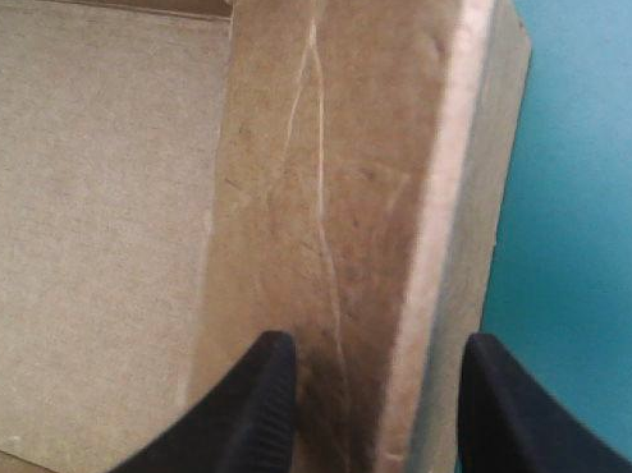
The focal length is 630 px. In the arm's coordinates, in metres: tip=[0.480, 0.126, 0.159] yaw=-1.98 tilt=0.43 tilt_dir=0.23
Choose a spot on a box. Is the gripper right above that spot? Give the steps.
Box: at (202, 168)
Where the gripper would land: (377, 377)
Error right in the image ≈ -0.079 m
Error up in the image ≈ 0.044 m
Image right, in the arm's axes = (cos(yaw), sin(yaw)) = (cos(-1.98), sin(-1.98)) = (-0.398, -0.917)
Image up, in the arm's axes = (-sin(yaw), cos(yaw)) = (0.917, -0.398)
Move = error right * image right + error up * image up = -0.079 * (-0.398, -0.917) + 0.044 * (0.917, -0.398) = (0.072, 0.055) m
Target = tip + move = (0.480, 0.126) + (0.072, 0.055) = (0.552, 0.181) m
Length of the move = sqrt(0.072^2 + 0.055^2) = 0.091 m
Lined up (within 0.02 m)? 0.091 >= 0.02, so no
